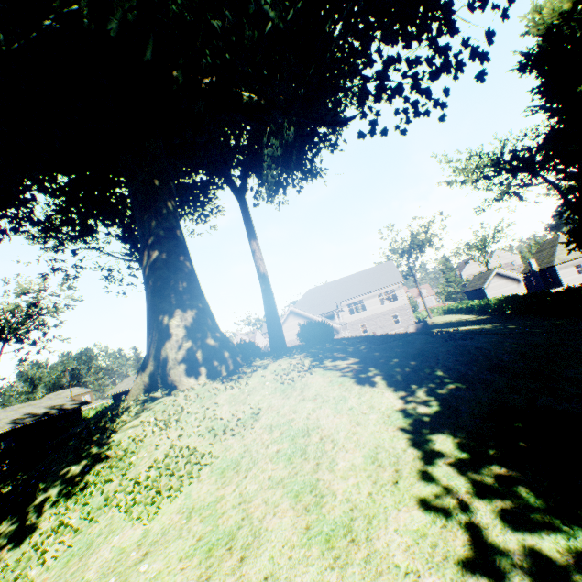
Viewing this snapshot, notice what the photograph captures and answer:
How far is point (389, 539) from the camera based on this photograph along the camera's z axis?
10.4ft

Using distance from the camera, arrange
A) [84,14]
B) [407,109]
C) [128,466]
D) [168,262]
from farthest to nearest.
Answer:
[407,109] → [168,262] → [84,14] → [128,466]

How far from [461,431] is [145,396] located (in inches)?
372

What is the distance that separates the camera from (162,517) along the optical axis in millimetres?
4531

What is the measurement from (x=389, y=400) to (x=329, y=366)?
2.73 m

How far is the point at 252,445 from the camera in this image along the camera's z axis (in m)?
5.68

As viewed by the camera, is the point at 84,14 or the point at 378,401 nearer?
the point at 378,401

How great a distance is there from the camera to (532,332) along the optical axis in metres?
18.6

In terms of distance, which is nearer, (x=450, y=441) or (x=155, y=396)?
(x=450, y=441)

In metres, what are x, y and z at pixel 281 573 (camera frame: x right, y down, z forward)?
(-0.10, 2.96, 3.06)

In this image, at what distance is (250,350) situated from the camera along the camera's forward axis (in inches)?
517

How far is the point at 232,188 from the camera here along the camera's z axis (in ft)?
55.1

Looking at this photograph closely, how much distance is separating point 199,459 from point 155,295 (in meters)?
6.57

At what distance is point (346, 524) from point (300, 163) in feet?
46.9

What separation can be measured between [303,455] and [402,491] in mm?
1805

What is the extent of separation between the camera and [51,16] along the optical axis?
692 cm

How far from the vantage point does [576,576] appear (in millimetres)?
2407

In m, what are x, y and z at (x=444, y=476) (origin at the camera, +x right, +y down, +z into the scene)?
(2.03, 2.45, 3.88)

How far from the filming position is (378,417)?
19.0ft

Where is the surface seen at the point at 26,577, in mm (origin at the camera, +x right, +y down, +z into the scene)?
(-3812, 4128, 4215)

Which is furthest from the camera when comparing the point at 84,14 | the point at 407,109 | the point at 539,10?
the point at 539,10

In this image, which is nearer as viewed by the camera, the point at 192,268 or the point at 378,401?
the point at 378,401

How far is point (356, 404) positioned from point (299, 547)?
332 cm
